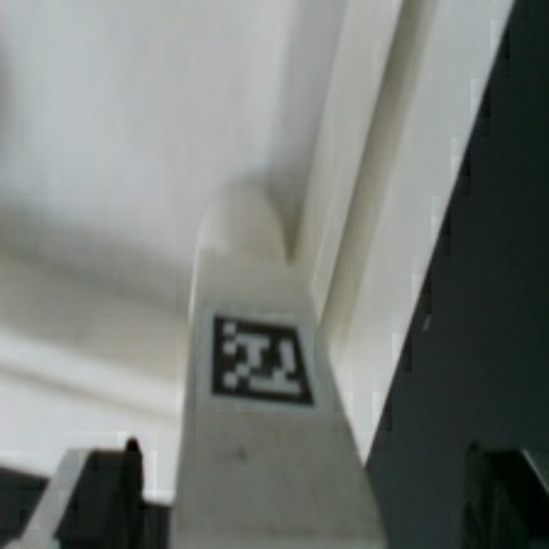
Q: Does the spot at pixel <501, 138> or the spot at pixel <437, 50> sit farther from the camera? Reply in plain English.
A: Between the spot at pixel <501, 138> and the spot at pixel <437, 50>, the object deeper in the scene is the spot at pixel <501, 138>.
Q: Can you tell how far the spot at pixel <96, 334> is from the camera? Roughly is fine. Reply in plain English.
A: Measured from the camera, the spot at pixel <96, 334> is 14 cm away.
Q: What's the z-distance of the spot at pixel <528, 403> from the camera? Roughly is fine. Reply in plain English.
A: The picture puts the spot at pixel <528, 403> at a depth of 20 cm.
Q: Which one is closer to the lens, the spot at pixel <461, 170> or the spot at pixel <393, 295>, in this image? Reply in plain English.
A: Of the spot at pixel <461, 170> and the spot at pixel <393, 295>, nearest the camera position is the spot at pixel <393, 295>.
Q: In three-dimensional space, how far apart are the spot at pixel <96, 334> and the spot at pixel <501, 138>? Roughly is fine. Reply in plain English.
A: distance from the spot at pixel <96, 334> to the spot at pixel <501, 138> is roughly 16 cm
